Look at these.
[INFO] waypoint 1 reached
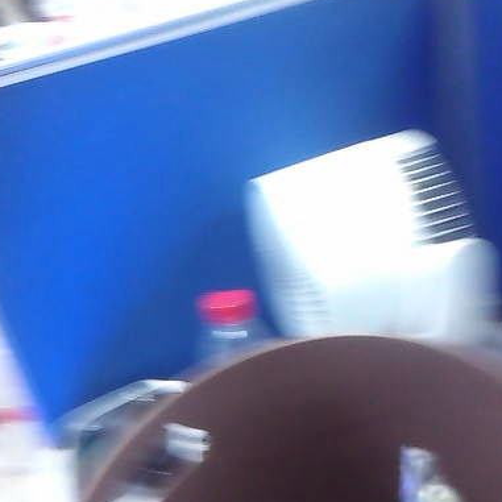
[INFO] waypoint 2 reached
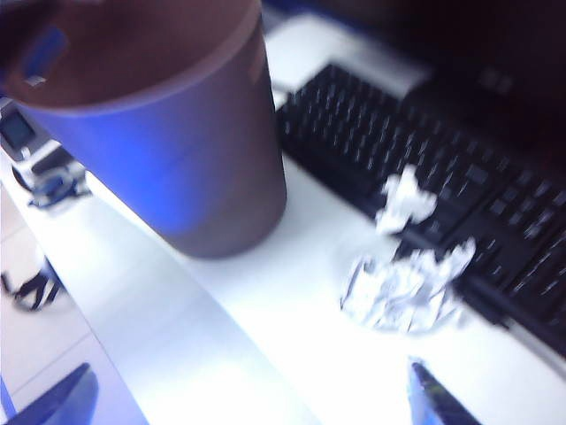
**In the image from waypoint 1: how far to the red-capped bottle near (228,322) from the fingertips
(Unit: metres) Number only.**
0.450

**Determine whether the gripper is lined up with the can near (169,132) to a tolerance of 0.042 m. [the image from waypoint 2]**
No

